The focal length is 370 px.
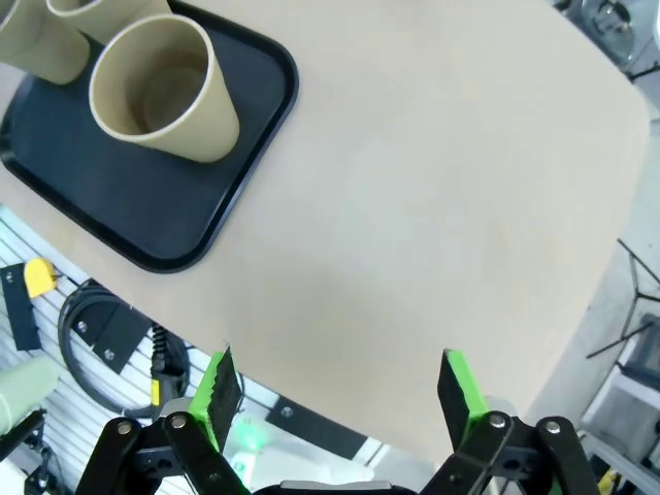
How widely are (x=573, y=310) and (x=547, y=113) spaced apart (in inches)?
9.59

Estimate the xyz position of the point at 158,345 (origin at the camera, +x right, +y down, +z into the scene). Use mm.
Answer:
(-252, 127, 482)

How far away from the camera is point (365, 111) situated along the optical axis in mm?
359

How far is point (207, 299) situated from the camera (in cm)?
36.4

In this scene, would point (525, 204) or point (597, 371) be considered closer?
point (525, 204)

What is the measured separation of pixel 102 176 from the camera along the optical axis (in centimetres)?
33.9

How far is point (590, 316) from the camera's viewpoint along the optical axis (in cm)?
139.7

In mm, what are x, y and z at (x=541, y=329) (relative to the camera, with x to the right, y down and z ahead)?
(248, 87, 398)

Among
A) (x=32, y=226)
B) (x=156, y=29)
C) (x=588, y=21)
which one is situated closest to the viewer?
(x=156, y=29)

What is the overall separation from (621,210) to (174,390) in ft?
2.182

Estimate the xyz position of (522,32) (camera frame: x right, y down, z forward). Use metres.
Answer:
(0.231, -0.278, 0.364)

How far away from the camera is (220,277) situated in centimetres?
36.3

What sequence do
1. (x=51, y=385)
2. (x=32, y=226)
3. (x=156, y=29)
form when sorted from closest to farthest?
(x=156, y=29) < (x=32, y=226) < (x=51, y=385)

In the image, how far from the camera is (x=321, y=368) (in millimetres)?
380

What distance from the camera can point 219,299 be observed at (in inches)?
14.37

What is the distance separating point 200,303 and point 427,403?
271mm

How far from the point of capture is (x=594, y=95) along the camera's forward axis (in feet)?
1.244

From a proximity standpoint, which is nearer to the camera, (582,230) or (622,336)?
(582,230)

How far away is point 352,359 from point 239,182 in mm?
213

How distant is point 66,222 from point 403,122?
1.259 ft

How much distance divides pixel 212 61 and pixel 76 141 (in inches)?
10.09

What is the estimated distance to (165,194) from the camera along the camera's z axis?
347 millimetres

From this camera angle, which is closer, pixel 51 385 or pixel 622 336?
pixel 51 385
